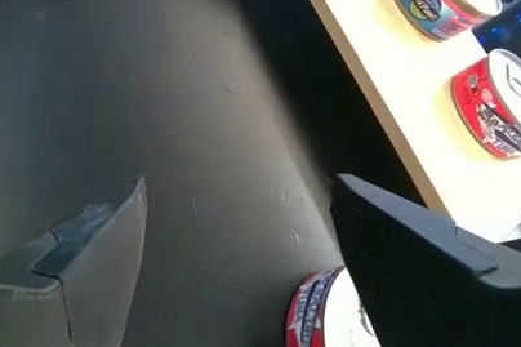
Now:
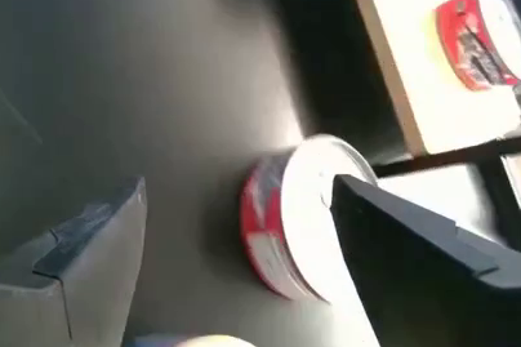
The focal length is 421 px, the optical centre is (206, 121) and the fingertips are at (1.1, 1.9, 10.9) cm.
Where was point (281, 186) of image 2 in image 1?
[323, 324]
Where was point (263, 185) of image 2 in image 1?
[305, 321]
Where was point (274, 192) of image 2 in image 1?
[317, 331]
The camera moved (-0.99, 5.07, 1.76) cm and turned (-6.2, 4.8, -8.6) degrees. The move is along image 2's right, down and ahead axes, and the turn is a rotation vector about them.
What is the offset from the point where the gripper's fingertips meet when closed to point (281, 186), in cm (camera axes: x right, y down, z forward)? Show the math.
Same point in image 1: (323, 324)
Lens distortion: small
With the camera's turn undone = (323, 324) rotated by (6.2, -4.8, 8.6) degrees = (255, 279)
Parallax in y = 279 - 186 = 93 px
Pixels from centre = 279 - 121 = 158 px
Depth = (focal length * move down - pixels from centre * move ahead) / parallax = (421 * 5.07 - 158 * 1.76) / 93 = (2134.47 - 278.08) / 93 = 1856.39 / 93 = 20.0 cm
Right of the camera = (x - centre x) * depth / focal length = (281 - 206) * 20.0 / 421 = 3.6 cm
Down from the camera = (y - centre y) * depth / focal length = (186 - 121) * 20.0 / 421 = 3.1 cm
From the fingertips = (right, down, depth) - fingertips = (3.6, 3.1, 20.0) - (1.1, 1.9, 10.9) = (2.5, 1.2, 9.1) cm
If I closed now, would that point be between the fingertips? no
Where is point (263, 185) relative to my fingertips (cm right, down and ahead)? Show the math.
Same point in image 1: (305, 321)
Lens distortion: small
With the camera's turn undone = (305, 321) rotated by (6.2, -4.8, 8.6) degrees = (239, 275)
Parallax in y = 275 - 185 = 90 px
Pixels from centre = 275 - 121 = 154 px
Depth = (focal length * move down - pixels from centre * move ahead) / parallax = (421 * 5.07 - 154 * 1.76) / 90 = (2134.47 - 271.04) / 90 = 1863.43 / 90 = 20.7 cm
Right of the camera = (x - centre x) * depth / focal length = (263 - 206) * 20.7 / 421 = 2.8 cm
Down from the camera = (y - centre y) * depth / focal length = (185 - 121) * 20.7 / 421 = 3.1 cm
From the fingertips = (right, down, depth) - fingertips = (2.8, 3.1, 20.7) - (1.1, 1.9, 10.9) = (1.7, 1.2, 9.8) cm
If I closed now, would that point be between the fingertips? no
